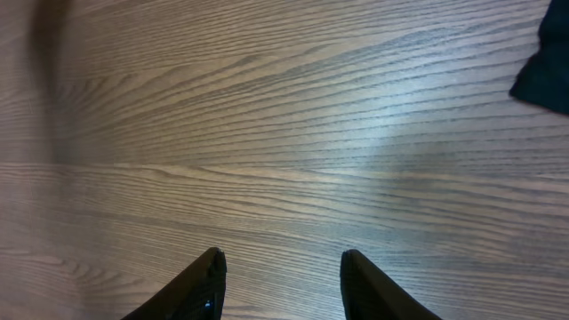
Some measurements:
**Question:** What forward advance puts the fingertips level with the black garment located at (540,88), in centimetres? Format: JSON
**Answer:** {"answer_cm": 14.0}

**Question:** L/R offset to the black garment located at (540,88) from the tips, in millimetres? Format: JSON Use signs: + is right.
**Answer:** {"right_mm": 187}

